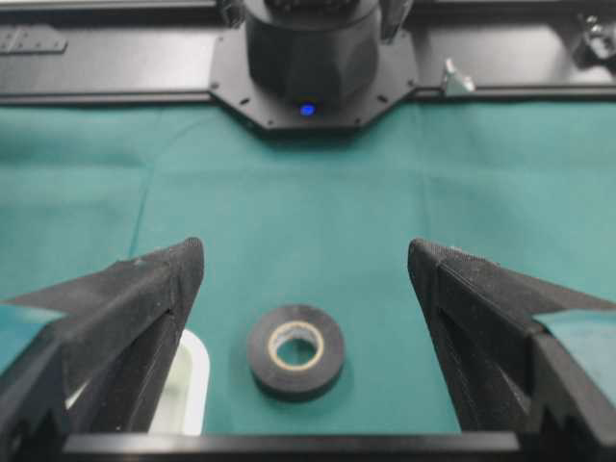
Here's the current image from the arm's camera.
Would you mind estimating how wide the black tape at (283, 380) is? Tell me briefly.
Around 0.065 m across.

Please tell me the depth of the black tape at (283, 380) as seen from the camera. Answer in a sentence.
The camera is 0.404 m from the black tape at (283, 380).

